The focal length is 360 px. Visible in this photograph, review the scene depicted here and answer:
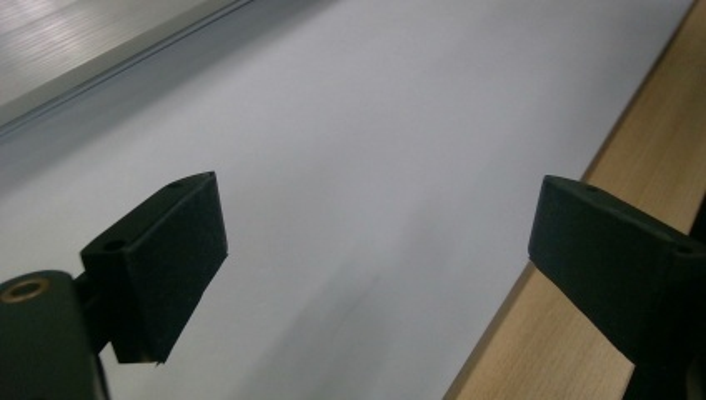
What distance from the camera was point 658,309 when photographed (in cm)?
6.6

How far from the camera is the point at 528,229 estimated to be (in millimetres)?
164

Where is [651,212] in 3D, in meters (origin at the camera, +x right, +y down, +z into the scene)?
(0.156, 0.006, 0.187)

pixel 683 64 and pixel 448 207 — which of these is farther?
pixel 683 64

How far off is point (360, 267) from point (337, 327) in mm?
27

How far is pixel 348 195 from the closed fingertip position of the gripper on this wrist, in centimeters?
6.4

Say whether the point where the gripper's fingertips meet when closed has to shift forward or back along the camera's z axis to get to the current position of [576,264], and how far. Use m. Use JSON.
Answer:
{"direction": "back", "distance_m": 0.026}

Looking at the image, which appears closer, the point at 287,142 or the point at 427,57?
the point at 287,142

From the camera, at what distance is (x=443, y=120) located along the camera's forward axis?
0.202 meters

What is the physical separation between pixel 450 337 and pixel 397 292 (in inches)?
1.03

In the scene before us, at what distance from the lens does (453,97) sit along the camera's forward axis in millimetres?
212

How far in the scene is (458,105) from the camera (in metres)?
0.208

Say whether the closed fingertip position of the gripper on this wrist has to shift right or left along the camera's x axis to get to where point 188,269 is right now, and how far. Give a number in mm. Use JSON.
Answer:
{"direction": "left", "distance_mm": 48}

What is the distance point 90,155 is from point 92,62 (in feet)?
0.202

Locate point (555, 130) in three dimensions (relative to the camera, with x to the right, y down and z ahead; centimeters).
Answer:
(11.1, -3.8, 19.7)

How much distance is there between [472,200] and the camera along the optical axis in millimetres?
172

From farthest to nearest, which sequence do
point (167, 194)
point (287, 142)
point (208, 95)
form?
1. point (208, 95)
2. point (287, 142)
3. point (167, 194)

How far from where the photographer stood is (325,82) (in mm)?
220

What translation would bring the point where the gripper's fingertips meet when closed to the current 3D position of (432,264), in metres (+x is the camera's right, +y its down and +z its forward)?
(0.024, 0.025, 0.043)

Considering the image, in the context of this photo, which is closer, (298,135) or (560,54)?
(298,135)

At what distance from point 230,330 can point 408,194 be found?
0.321ft

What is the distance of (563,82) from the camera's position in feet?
0.717

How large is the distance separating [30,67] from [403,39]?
0.223m

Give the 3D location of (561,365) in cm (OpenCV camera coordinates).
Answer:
(8.4, 6.7, 14.5)

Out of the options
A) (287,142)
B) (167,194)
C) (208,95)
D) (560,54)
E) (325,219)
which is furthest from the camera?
(560,54)

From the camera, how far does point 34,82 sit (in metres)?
0.196

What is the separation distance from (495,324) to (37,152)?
0.795ft
